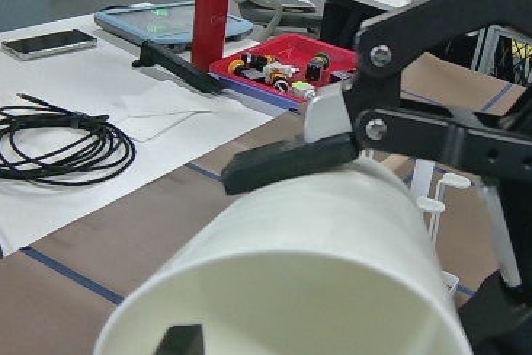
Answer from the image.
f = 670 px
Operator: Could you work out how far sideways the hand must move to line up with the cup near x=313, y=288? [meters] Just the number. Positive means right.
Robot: -0.025
